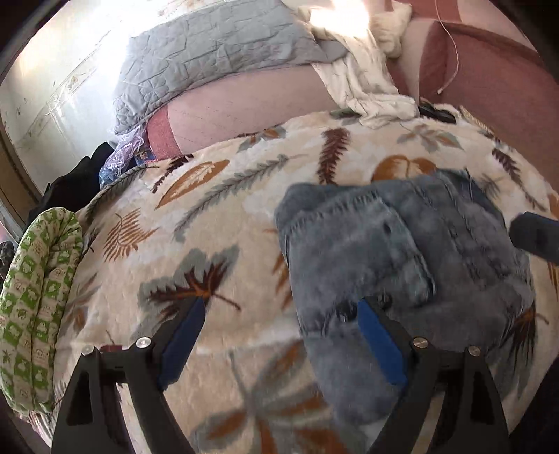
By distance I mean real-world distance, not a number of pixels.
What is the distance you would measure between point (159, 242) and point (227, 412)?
261mm

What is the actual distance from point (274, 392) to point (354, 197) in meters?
0.18

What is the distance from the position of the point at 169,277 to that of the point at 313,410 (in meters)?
0.22

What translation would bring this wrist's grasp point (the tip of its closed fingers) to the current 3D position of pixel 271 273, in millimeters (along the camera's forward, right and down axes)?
(89, -6, 0)

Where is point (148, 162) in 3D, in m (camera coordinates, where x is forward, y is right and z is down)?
(0.464, -0.344, -0.205)

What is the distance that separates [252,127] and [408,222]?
0.47m

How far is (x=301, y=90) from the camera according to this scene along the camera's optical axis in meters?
0.45

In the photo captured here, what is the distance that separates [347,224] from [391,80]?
517 mm

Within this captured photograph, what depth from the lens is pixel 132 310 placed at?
0.736 feet

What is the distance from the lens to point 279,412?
12.7 cm

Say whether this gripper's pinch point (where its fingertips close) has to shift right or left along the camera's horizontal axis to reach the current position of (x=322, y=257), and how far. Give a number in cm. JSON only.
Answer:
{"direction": "right", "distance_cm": 3.3}

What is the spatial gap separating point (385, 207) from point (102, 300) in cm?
39.4

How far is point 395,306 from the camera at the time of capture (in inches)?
4.57

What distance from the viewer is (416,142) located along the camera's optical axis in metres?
0.32

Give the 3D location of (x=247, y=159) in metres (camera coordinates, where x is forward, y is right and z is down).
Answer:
(0.405, -0.063, -0.162)

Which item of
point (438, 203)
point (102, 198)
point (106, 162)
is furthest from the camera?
point (106, 162)

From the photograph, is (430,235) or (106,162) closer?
(430,235)

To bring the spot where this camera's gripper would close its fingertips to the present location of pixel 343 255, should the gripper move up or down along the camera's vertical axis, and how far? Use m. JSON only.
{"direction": "up", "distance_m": 0.024}

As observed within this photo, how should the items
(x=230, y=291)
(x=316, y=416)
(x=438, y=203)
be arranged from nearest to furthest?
(x=316, y=416) → (x=438, y=203) → (x=230, y=291)

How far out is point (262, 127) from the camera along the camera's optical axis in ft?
1.61

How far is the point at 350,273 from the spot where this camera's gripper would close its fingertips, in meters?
0.05

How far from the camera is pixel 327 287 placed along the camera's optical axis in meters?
0.14

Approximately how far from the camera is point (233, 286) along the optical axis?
21.9 cm

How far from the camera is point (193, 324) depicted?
0.09 meters

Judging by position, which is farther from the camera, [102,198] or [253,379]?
[102,198]

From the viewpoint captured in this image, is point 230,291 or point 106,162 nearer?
point 230,291

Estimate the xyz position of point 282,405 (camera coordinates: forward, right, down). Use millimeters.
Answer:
(131, 3, 128)
